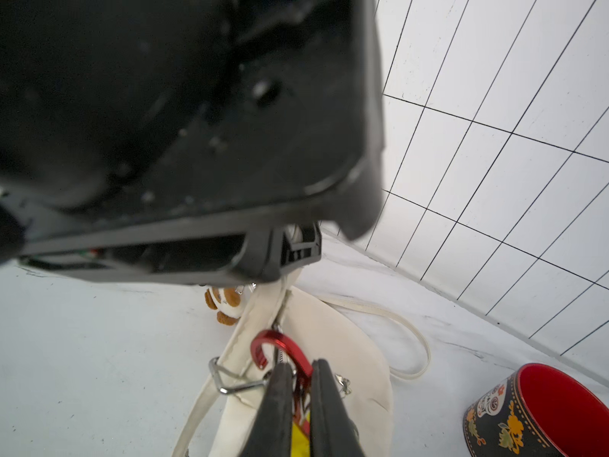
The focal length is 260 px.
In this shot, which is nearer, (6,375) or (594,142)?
(6,375)

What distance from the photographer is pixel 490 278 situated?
0.487m

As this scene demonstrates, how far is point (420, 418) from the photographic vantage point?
0.345 metres

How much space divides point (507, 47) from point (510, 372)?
0.463 metres

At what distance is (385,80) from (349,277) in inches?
13.77

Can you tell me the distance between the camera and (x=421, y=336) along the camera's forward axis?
17.18 inches

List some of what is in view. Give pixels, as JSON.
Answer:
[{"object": "red carabiner", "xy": [274, 350]}, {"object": "bag", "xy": [337, 328]}]

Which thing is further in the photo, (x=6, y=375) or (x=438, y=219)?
(x=438, y=219)

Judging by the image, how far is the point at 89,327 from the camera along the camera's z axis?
356 mm

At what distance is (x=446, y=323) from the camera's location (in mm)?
473

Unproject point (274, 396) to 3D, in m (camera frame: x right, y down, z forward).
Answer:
(-0.009, 0.046, 0.074)

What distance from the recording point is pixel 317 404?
2.89 inches

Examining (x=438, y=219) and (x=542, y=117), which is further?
(x=438, y=219)

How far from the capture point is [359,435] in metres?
0.294

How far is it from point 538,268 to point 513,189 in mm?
137

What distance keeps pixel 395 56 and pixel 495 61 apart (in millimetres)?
145

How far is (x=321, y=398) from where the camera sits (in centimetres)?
7.4

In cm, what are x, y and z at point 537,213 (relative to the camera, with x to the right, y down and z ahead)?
(37.0, -2.3, 41.0)
